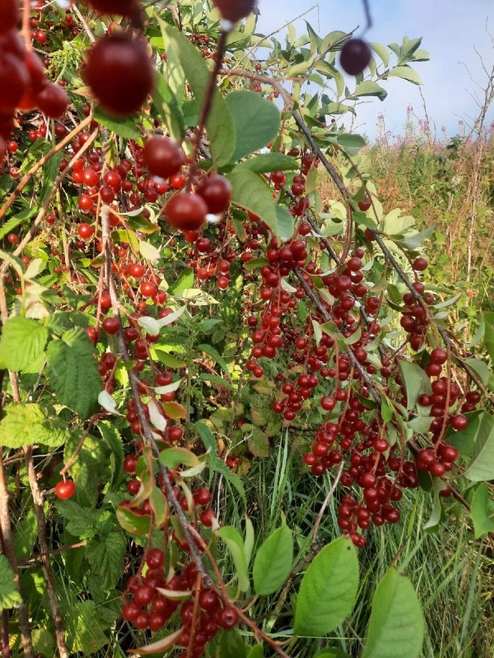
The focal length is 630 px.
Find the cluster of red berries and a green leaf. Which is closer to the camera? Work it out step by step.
Cluster of red berries: at (164, 603), depth ≈ 28.0 cm
Green leaf: at (199, 90), depth ≈ 22.9 cm
Comparison: 22.9 < 28.0
Closer: green leaf
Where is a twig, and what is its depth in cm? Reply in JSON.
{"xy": [349, 350], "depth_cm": 41.7}
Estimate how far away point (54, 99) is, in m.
0.207
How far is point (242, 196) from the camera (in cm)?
23.5
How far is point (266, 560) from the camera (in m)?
0.281
